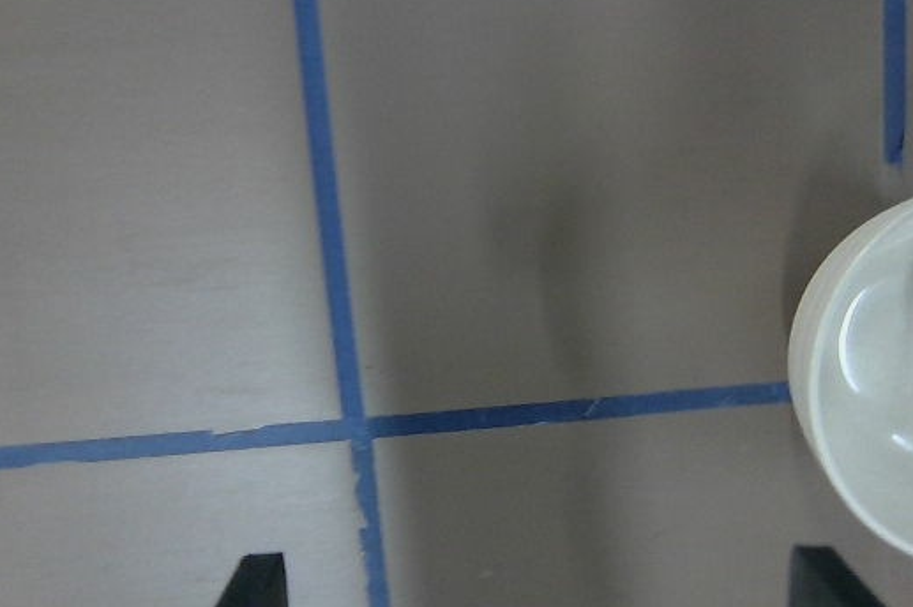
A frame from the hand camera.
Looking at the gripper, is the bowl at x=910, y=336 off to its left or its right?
right

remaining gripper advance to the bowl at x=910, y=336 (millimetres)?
203 mm

